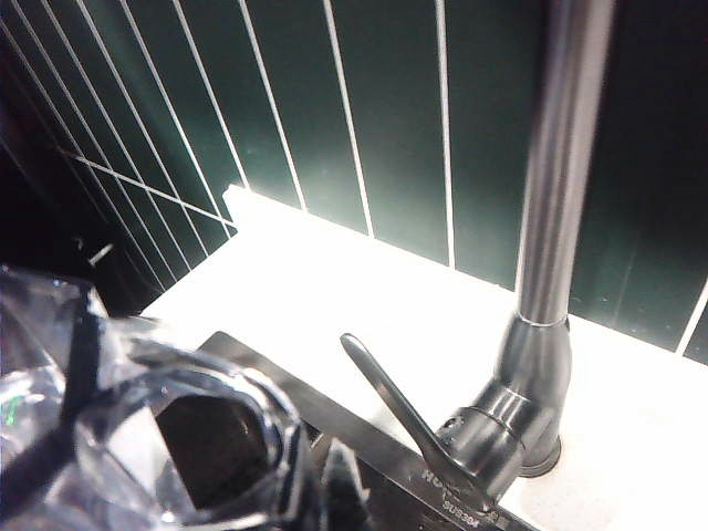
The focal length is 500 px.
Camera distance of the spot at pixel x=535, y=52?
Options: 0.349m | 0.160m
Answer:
0.160m
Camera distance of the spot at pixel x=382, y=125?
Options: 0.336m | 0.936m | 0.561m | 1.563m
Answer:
0.336m
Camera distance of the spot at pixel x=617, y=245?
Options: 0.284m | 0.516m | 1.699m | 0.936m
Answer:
0.284m
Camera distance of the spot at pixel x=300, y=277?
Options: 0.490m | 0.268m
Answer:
0.490m
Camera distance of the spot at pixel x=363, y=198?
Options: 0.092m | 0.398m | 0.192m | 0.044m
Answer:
0.398m
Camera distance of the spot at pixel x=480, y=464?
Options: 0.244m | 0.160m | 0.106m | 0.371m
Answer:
0.244m
